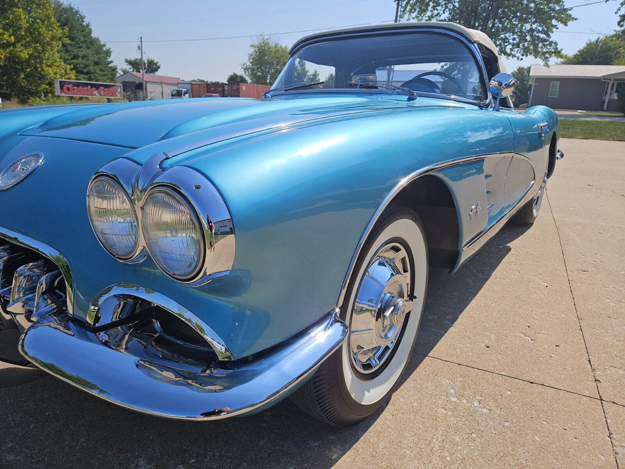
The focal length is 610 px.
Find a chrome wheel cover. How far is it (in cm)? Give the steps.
Pixel: (381, 308)
Edge pixels: (363, 372), (397, 243)
Size in the image = sqrt((397 - 363)**2 + (372 - 243)**2) = 133 px
True size ~ 37.0 cm
Distance = focal length * true size / size in the image = 610 * 37.0 / 133 = 169.7 cm
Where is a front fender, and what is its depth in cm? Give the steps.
Pixel: (319, 206)
Edge pixels: (212, 294), (474, 109)
Size in the image = sqrt((474 - 212)**2 + (294 - 109)**2) = 321 px
True size ~ 71.9 cm
Distance = focal length * true size / size in the image = 610 * 71.9 / 321 = 136.6 cm
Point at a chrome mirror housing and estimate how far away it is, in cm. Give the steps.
Pixel: (501, 87)
Edge pixels: (494, 109), (508, 73)
Size in the image = sqrt((508 - 494)**2 + (109 - 73)**2) = 39 px
True size ~ 16.1 cm
Distance = focal length * true size / size in the image = 610 * 16.1 / 39 = 251.8 cm
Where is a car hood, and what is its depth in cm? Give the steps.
Pixel: (189, 117)
Edge pixels: (23, 130), (404, 102)
Size in the image = sqrt((404 - 23)**2 + (130 - 102)**2) = 382 px
True size ~ 112.7 cm
Distance = focal length * true size / size in the image = 610 * 112.7 / 382 = 180.0 cm
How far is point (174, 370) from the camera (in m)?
1.309
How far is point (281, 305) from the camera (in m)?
1.335
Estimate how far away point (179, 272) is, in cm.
128.5
